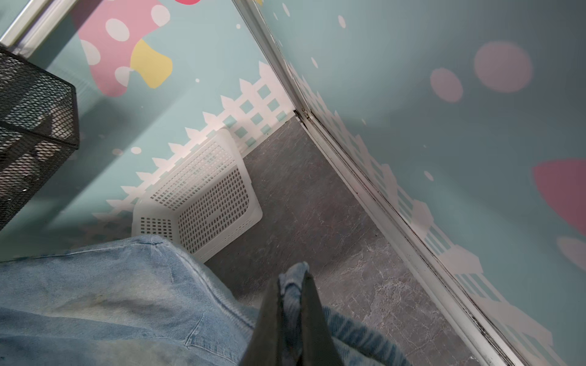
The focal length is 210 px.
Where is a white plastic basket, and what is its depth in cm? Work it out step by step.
Position in the image: (200, 206)
Endpoints: (170, 170), (228, 244)
Span in pixels = √((228 - 170)² + (244 - 170)²) = 94 px
Real span ≈ 25.5 cm
Depth = focal length × real span / span in pixels = 210 × 25.5 / 94 = 57.0 cm
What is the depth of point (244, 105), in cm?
54.9
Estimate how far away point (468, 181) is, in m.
0.131
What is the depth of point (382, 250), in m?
0.372
